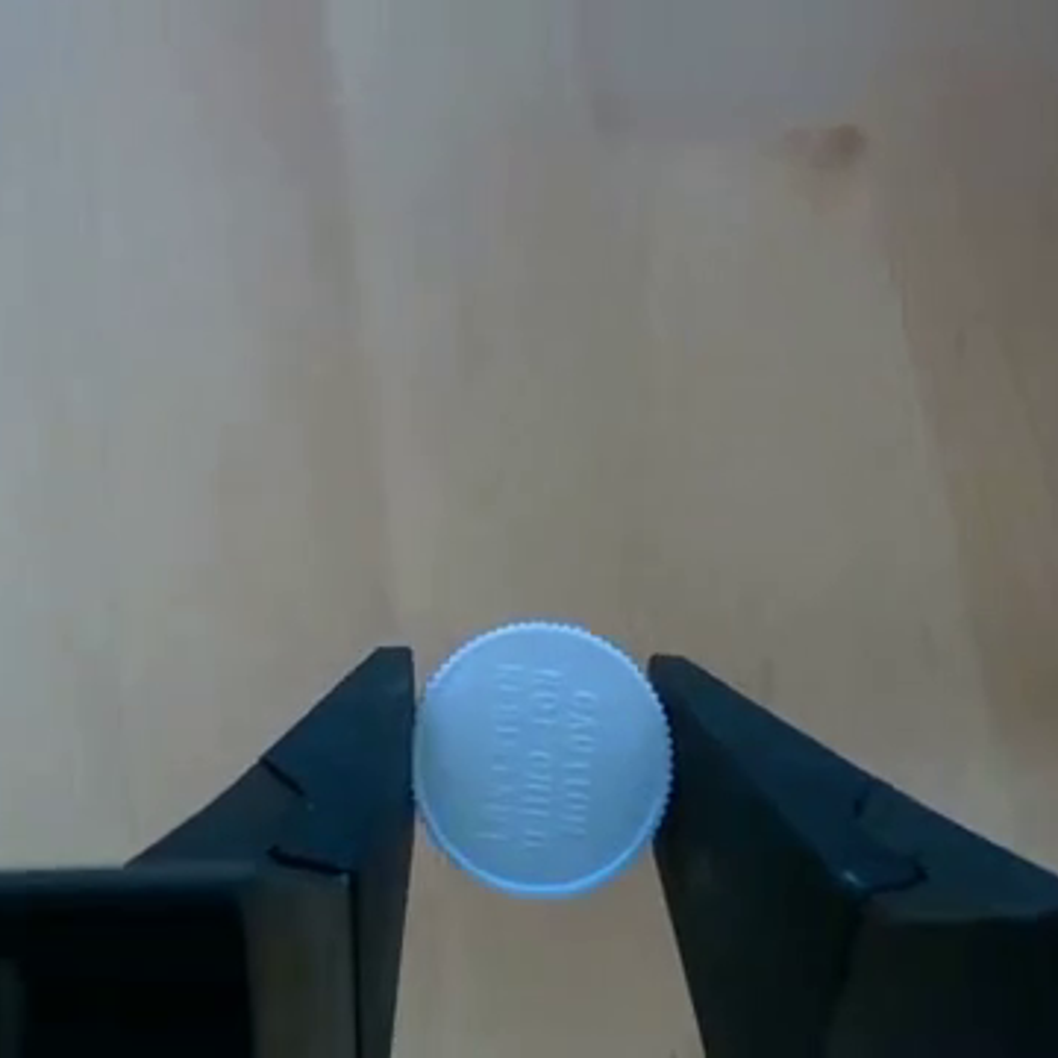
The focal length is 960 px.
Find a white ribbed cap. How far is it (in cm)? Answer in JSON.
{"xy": [536, 756], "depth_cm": 9.7}
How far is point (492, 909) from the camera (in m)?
0.149
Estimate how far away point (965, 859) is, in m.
0.063
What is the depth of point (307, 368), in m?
0.166
